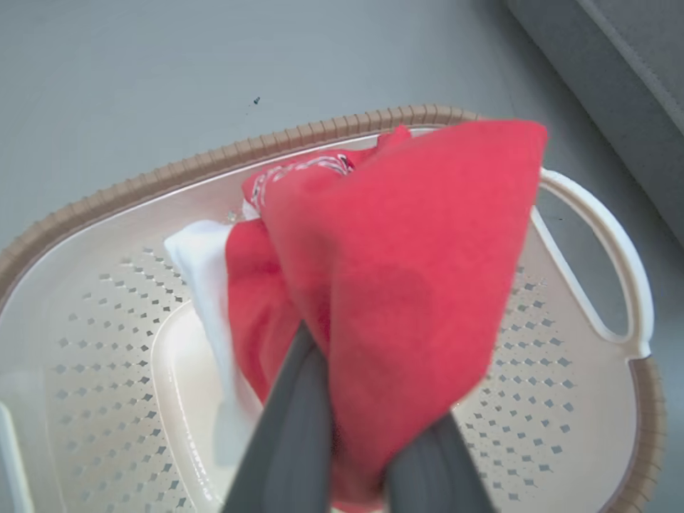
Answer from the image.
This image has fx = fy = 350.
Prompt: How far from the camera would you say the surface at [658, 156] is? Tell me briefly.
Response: The surface at [658, 156] sits about 28.4 cm away.

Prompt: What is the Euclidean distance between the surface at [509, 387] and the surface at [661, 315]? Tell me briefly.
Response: Somewhere around 23.3 cm.

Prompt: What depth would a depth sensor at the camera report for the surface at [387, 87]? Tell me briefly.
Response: Roughly 37.8 cm.

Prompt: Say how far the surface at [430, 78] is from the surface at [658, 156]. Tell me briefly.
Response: Around 23.9 cm.

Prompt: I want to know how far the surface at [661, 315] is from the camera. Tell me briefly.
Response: The depth is 33.4 cm.

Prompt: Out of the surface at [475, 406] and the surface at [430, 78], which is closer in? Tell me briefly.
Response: The nearer one is the surface at [475, 406].

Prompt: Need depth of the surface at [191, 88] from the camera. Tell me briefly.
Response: It's 35.6 cm away.

